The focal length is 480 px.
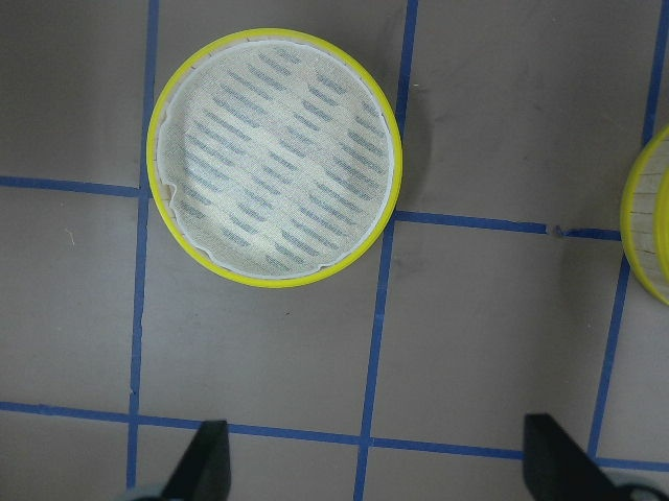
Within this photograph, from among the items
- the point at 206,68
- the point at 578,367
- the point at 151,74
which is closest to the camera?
the point at 206,68

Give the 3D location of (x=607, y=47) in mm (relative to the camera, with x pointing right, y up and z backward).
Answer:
(251, 188, -452)

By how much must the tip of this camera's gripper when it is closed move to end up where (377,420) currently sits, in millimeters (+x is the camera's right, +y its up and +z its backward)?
(28, -121, -345)

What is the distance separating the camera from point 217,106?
0.436 meters

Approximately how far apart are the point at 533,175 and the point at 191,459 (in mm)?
433

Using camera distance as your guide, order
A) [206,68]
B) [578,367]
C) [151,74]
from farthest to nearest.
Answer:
[578,367] > [151,74] > [206,68]

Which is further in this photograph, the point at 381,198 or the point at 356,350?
the point at 356,350

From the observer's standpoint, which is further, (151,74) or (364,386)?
(364,386)

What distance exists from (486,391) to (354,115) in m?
0.309

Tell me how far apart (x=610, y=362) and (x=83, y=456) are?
0.563 metres

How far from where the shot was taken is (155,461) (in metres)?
0.515

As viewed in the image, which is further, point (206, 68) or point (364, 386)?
point (364, 386)

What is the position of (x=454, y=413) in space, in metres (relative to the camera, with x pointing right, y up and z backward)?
(0.118, -0.174, -0.502)

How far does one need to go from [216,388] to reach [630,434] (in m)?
0.435

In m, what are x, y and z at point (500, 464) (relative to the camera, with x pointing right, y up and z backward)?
(0.168, -0.230, -0.509)

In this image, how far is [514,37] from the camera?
17.79 inches

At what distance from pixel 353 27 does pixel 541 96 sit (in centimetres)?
19.0

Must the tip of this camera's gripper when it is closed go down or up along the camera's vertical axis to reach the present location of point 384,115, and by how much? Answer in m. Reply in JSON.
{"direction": "up", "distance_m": 0.173}

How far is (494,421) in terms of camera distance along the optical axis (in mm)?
503

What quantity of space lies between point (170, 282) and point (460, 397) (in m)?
0.319

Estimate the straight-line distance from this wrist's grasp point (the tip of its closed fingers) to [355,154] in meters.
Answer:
0.317

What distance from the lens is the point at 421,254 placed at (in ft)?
1.575

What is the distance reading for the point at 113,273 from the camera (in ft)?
1.600

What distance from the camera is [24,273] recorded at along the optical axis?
0.489m

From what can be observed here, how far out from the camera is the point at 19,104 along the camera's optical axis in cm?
46.7

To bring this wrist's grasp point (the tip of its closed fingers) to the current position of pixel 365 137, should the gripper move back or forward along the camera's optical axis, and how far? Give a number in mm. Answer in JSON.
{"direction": "forward", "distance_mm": 278}

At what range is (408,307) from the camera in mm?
488
